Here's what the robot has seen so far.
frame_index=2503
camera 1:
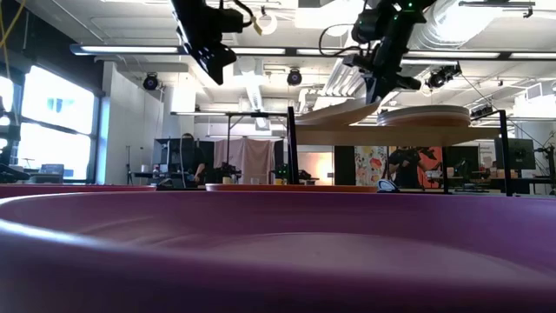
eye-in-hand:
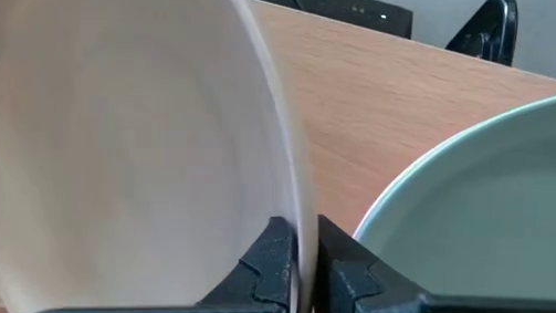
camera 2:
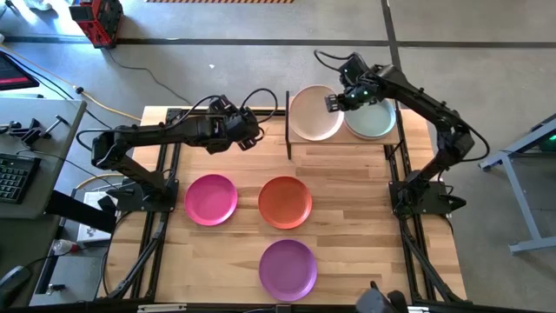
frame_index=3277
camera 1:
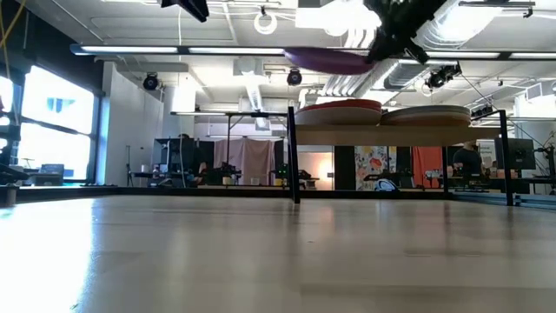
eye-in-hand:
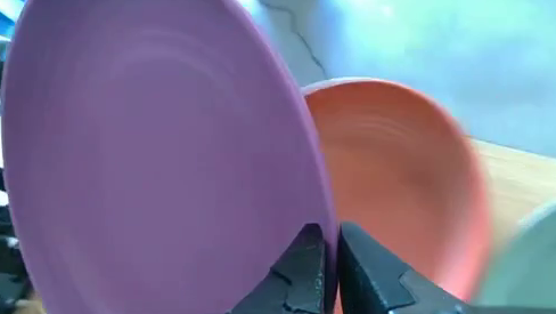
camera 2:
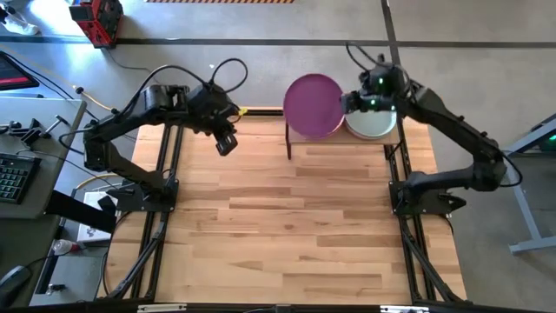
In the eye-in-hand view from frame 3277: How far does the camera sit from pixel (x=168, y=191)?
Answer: From the lens, pixel (x=168, y=191) is about 151 millimetres away.
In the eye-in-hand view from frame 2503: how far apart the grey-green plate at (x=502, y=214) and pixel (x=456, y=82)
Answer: Taking depth into account, the grey-green plate at (x=502, y=214) and pixel (x=456, y=82) are 59 millimetres apart.
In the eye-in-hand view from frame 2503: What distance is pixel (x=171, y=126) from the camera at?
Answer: Pixel (x=171, y=126) appears at a camera distance of 144 millimetres.
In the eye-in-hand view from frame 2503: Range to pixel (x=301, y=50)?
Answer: The depth at pixel (x=301, y=50) is 170 millimetres.
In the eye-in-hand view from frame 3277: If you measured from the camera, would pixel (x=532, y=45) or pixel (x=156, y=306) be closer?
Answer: Comparing pixel (x=532, y=45) and pixel (x=156, y=306), the smaller distance from the camera belongs to pixel (x=156, y=306).
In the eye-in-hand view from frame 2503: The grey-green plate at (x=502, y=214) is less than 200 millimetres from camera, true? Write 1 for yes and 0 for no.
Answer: 1
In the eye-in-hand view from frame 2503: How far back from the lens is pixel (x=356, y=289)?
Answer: The distance from the camera to pixel (x=356, y=289) is 62 millimetres.
